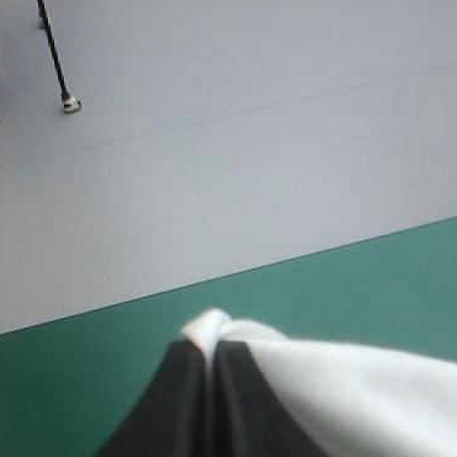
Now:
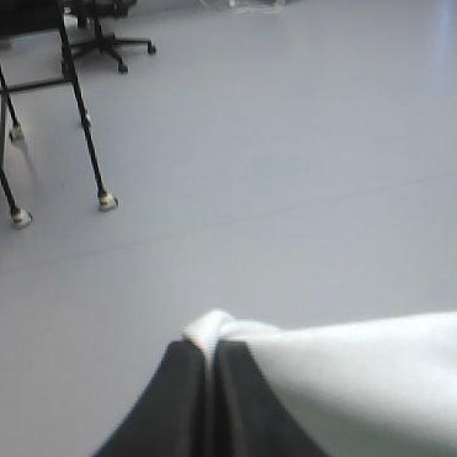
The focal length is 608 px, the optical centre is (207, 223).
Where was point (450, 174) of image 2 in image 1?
[392, 76]
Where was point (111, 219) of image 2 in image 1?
[75, 121]
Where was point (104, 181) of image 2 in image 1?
[66, 84]
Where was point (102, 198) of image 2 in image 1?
[66, 101]
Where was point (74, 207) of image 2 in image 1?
[39, 108]
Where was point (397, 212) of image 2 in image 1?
[341, 111]
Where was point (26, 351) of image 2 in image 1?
[3, 236]
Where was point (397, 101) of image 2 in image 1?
[349, 6]
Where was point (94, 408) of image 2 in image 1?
[68, 281]
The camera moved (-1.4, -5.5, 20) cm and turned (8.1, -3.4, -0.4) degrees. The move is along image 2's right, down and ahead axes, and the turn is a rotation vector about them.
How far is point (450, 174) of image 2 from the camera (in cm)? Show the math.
In image 1: (392, 76)
Lens distortion: small
With the camera's turn undone = (392, 76) rotated by (-8.1, 3.4, 0.4) degrees = (428, 164)
Parallax in x = 428 − 450 = -22 px
Pixels from centre = 428 − 207 = 221 px
Depth = (focal length × move right − pixels from centre × move ahead) / parallax = (608 × (-1.4) − 221 × 20) / (-22) = (-851.2 − 4420) / (-22) = -5271.2 / (-22) = 239.6 cm
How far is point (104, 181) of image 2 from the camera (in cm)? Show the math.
In image 1: (66, 84)
Lens distortion: small
With the camera's turn undone = (66, 84) rotated by (-8.1, 3.4, 0.4) degrees = (107, 172)
Parallax in y = 172 − 181 = -9 px, too small to triangulate
Depth ≈ 267.7 cm
